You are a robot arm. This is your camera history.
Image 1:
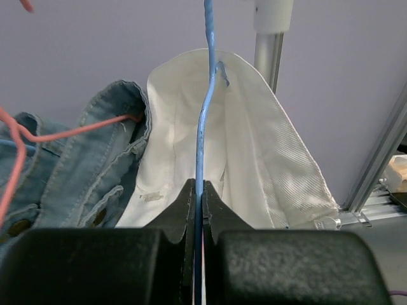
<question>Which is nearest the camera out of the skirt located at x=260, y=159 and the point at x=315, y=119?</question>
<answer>The skirt located at x=260, y=159.</answer>
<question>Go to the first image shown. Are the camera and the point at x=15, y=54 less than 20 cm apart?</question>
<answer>No.</answer>
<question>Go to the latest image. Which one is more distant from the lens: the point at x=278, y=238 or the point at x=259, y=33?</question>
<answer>The point at x=259, y=33.</answer>
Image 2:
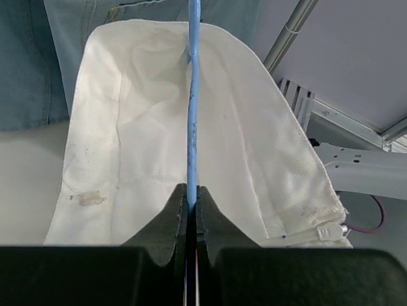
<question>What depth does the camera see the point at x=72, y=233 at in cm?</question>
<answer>Around 18.7 cm.</answer>
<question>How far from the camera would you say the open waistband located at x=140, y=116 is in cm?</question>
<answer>Around 22.7 cm.</answer>
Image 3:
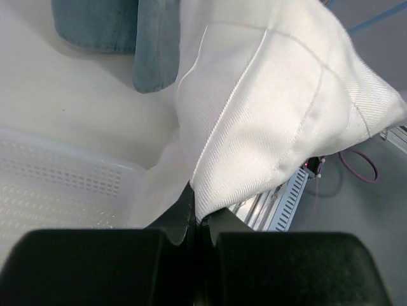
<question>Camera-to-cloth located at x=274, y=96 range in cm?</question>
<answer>Around 10.9 cm.</answer>
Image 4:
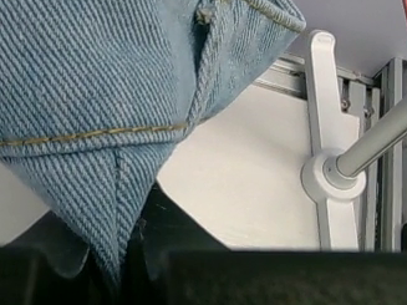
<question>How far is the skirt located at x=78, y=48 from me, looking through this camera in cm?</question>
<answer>Around 8.5 cm.</answer>
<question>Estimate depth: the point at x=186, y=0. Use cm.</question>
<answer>Around 10.1 cm.</answer>
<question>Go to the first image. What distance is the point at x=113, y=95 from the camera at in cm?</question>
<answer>Around 24.3 cm.</answer>
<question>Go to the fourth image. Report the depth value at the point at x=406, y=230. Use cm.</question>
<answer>Around 54.3 cm.</answer>
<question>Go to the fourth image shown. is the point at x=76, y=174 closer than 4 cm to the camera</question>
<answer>No.</answer>
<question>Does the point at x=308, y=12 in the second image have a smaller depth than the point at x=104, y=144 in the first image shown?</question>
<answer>No.</answer>
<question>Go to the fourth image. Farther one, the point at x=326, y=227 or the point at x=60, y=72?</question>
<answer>The point at x=326, y=227.</answer>
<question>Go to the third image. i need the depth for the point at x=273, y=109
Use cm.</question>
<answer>Around 10.8 cm.</answer>
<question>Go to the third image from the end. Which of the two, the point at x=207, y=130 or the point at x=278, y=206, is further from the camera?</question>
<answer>The point at x=207, y=130.</answer>
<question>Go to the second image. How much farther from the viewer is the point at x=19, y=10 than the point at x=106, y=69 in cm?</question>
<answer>Around 12.6 cm.</answer>
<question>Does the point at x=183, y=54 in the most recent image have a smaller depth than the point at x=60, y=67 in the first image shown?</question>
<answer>Yes.</answer>
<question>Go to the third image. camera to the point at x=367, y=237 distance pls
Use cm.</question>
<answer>Around 55.7 cm.</answer>
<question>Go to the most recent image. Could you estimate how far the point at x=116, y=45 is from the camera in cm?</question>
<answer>Around 8.8 cm.</answer>
